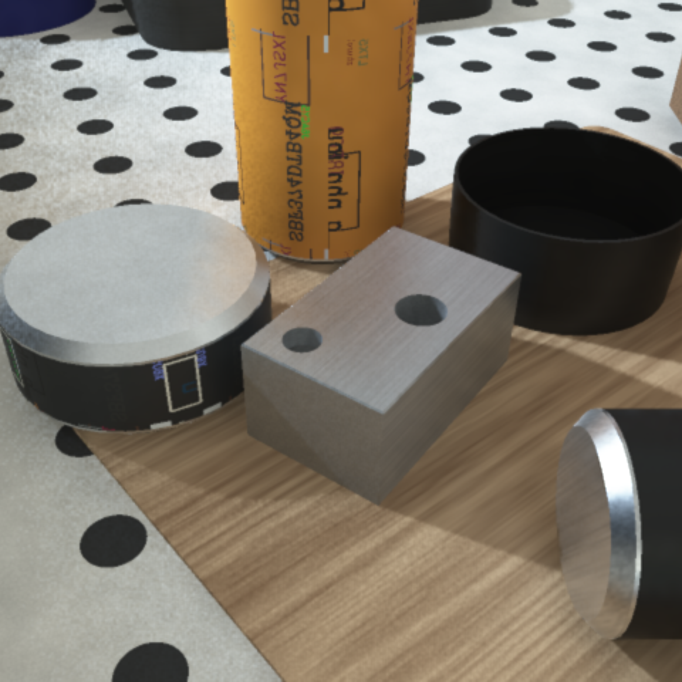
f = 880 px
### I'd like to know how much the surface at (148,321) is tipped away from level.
0 degrees

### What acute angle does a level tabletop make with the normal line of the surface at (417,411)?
0 degrees

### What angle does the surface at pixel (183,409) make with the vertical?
0 degrees

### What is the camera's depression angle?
39 degrees

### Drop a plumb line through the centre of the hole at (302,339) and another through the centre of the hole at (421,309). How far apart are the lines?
4 cm

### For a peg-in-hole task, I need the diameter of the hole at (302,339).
1 cm

